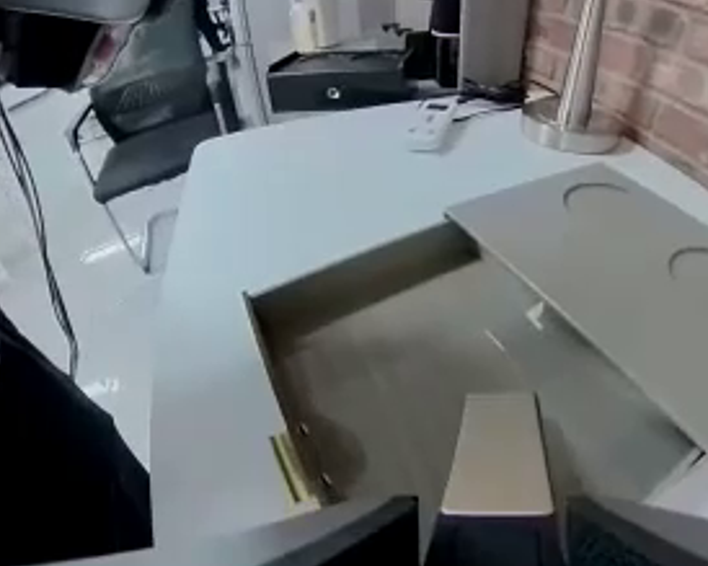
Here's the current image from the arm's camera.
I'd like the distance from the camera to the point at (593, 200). 10.8 in
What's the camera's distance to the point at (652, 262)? 8.3 in
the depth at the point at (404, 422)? 8.6 in
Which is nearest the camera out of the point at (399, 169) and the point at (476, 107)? the point at (399, 169)
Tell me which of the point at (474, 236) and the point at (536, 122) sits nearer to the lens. the point at (474, 236)
